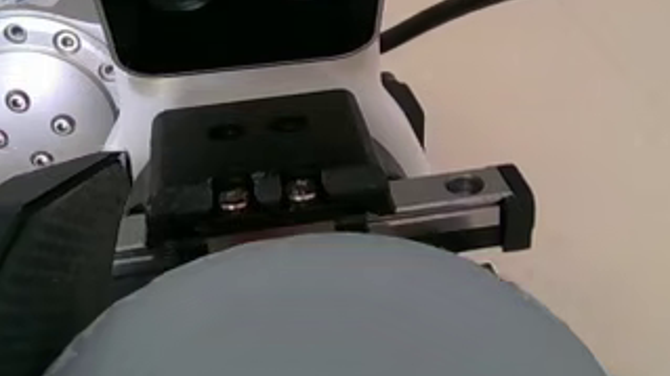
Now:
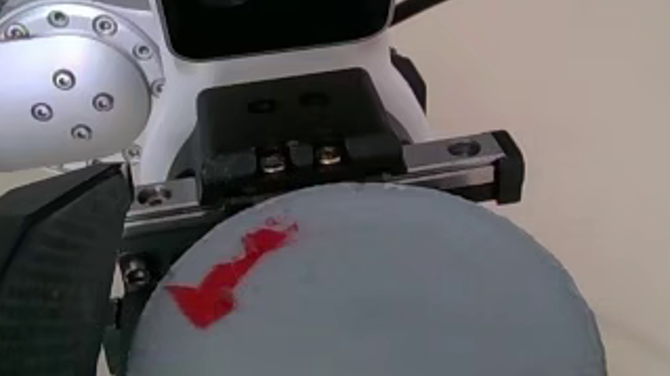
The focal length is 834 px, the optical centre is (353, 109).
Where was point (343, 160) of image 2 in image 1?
[318, 196]
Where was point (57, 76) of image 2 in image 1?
[10, 98]
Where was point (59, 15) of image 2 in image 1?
[17, 30]
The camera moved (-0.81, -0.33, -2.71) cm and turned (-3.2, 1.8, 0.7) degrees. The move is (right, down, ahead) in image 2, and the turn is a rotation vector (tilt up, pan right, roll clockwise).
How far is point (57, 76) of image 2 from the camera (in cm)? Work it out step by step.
In image 1: (10, 98)
Lens distortion: small
Without the rotation = (10, 98) rotated by (3.2, -1.8, -0.7) degrees = (-22, 55)
Parallax in x = -22 - 57 = -79 px
Pixels from centre = -22 - 353 = -375 px
Depth = (focal length × move right - pixels from centre × move ahead) / parallax = (834 × (-0.81) - (-375) × (-2.71)) / (-79) = (-675.54 - 1016.25) / (-79) = -1691.79 / (-79) = 21.4 cm
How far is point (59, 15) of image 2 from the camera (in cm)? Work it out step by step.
In image 1: (17, 30)
Lens distortion: small
Without the rotation = (17, 30) rotated by (3.2, -1.8, -0.7) degrees = (-18, -14)
Parallax in x = -18 - 59 = -77 px
Pixels from centre = -18 - 353 = -371 px
Depth = (focal length × move right - pixels from centre × move ahead) / parallax = (834 × (-0.81) - (-371) × (-2.71)) / (-77) = (-675.54 - 1005.41) / (-77) = -1680.95 / (-77) = 21.8 cm
